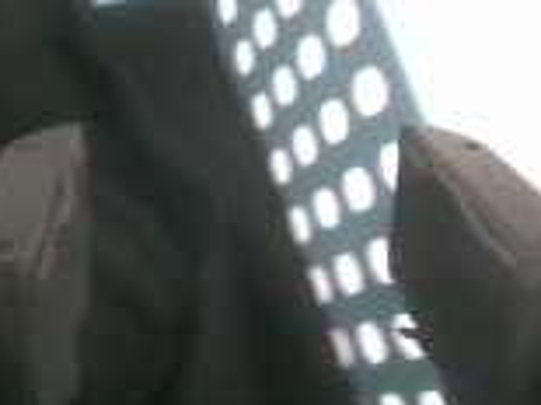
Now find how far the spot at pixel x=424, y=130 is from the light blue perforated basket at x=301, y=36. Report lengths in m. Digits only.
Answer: 0.071
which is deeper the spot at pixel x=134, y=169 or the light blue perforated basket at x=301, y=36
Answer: spot at pixel x=134, y=169
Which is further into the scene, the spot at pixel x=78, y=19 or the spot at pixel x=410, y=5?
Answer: spot at pixel x=410, y=5
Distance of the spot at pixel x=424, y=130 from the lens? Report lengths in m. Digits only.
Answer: 0.099
